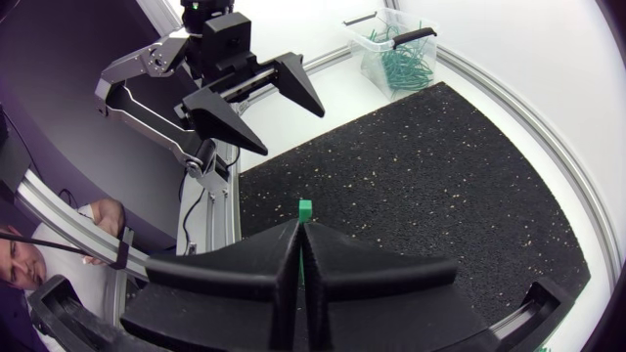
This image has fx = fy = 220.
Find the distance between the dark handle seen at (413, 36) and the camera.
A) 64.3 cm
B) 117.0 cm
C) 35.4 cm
C)

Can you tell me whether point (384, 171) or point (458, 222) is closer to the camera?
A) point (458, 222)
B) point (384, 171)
A)

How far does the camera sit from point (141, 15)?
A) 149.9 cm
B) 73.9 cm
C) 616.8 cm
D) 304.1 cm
A)

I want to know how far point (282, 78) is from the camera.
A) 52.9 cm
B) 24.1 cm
B)

